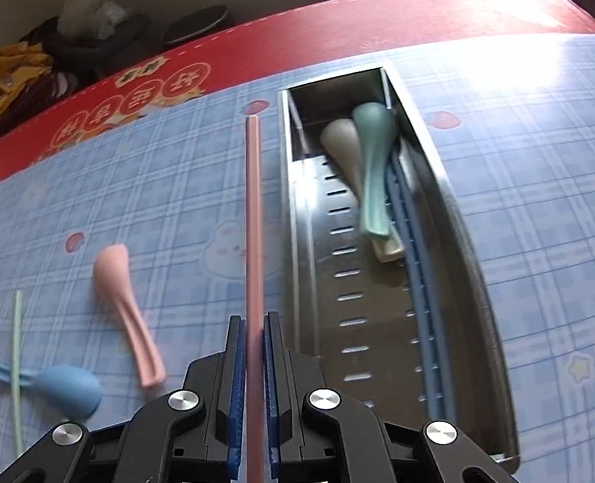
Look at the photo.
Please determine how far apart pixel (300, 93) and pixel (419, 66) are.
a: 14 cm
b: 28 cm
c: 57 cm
a
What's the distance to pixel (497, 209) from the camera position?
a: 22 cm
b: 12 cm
a
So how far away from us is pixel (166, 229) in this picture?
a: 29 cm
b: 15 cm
a
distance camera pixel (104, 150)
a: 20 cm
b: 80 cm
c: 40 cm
c
